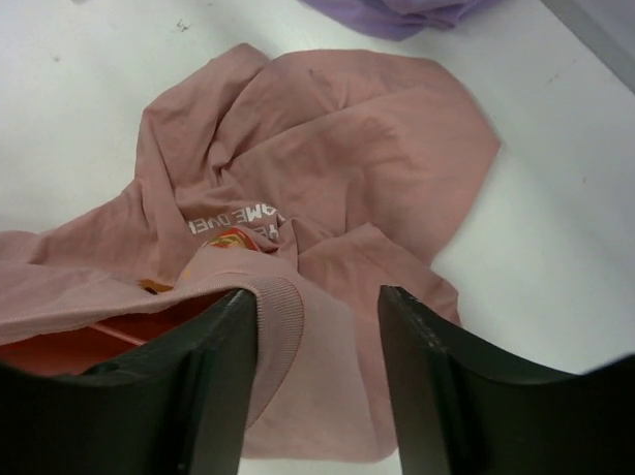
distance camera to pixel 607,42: 0.38 m.
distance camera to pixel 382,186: 0.36 m.
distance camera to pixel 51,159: 0.41 m.
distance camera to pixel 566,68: 0.38 m.
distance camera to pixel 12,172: 0.41 m.
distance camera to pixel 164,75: 0.41 m.
